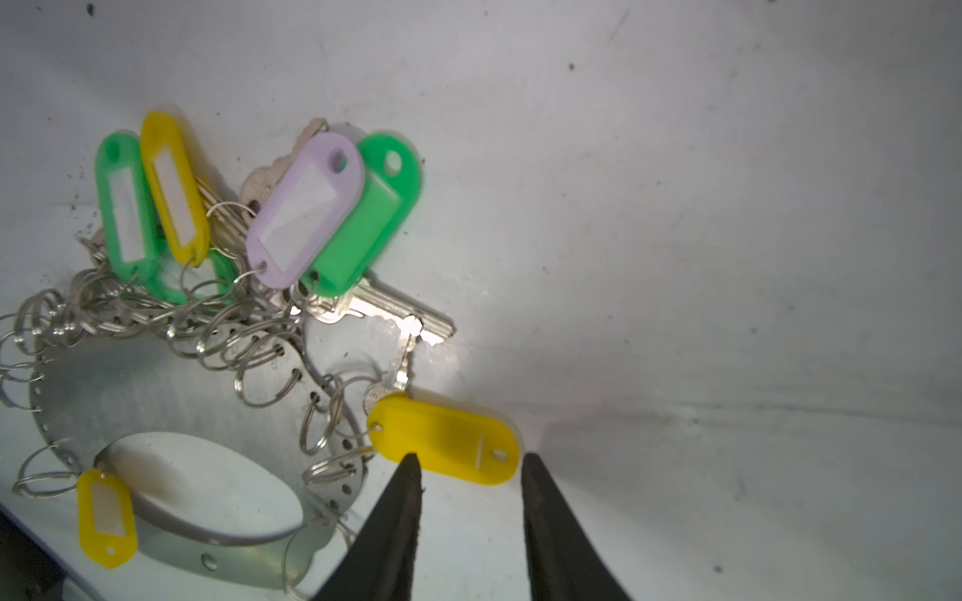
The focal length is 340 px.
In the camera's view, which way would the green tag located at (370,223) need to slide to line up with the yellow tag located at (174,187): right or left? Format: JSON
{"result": "left"}
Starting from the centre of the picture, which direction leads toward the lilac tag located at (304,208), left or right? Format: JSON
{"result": "left"}
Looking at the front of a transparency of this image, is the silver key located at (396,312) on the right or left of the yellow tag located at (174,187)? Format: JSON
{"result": "right"}
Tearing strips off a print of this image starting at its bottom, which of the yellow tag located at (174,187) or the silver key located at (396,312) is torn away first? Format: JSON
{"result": "the silver key"}
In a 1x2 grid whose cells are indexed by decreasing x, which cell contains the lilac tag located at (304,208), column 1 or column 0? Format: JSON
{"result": "column 1"}
